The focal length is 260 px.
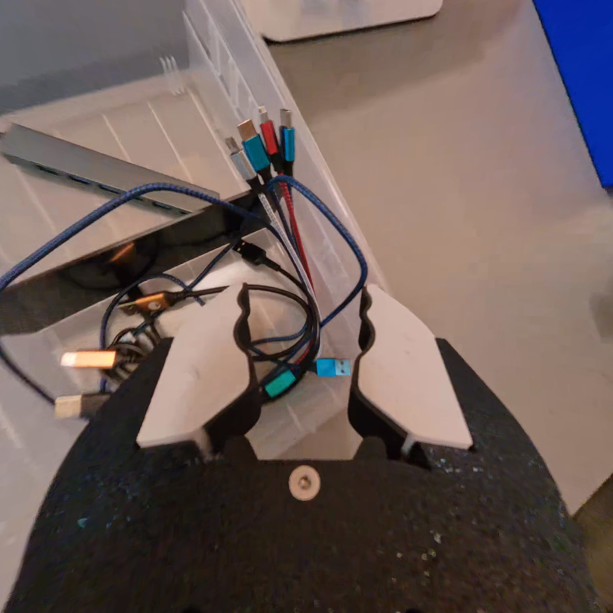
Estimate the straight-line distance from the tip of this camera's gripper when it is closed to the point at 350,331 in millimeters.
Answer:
63

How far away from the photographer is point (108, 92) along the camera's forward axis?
19.9 centimetres

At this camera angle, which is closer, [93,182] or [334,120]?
[93,182]

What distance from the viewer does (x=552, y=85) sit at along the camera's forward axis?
0.315 metres

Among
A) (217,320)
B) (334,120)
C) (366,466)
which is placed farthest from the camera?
(334,120)

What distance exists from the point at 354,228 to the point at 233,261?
0.387ft

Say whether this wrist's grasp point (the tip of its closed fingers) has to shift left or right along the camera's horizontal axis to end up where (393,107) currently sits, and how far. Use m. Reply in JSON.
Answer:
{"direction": "right", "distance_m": 0.089}

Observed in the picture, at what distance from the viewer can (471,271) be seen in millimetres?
275

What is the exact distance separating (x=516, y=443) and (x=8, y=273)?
0.188 m

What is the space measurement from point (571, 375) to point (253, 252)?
387 millimetres

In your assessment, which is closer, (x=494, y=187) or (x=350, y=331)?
(x=350, y=331)

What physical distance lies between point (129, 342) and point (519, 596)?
219 millimetres

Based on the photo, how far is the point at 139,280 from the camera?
0.610 ft

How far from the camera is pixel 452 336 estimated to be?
266mm

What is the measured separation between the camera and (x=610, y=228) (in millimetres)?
329

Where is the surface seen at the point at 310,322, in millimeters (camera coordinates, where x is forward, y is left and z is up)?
(212, -3, -13)

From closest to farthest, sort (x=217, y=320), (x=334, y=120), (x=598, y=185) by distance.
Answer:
(x=217, y=320) → (x=334, y=120) → (x=598, y=185)

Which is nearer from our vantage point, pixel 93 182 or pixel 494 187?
pixel 93 182

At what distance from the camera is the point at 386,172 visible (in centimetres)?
25.7

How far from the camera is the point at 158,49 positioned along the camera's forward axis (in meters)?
0.194

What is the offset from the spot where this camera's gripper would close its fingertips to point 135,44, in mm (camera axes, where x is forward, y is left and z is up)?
(43, 123, 178)

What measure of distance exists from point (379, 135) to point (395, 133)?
18mm

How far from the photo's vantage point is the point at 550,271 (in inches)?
11.86

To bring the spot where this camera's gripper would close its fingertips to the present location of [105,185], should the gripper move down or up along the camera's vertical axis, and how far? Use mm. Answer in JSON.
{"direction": "up", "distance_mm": 76}

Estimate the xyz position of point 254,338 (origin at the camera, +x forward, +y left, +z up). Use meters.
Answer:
(0.217, 0.044, -0.027)

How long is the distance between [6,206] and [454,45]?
44.3cm

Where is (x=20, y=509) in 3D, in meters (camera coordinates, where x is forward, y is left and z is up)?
(0.174, 0.193, -0.137)
